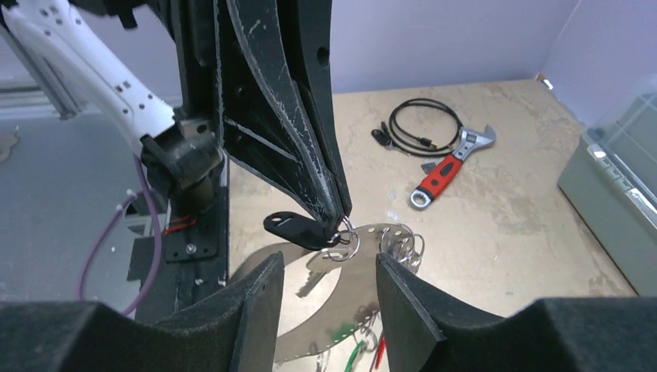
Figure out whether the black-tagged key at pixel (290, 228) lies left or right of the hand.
left
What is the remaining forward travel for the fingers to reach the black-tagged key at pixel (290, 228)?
30mm
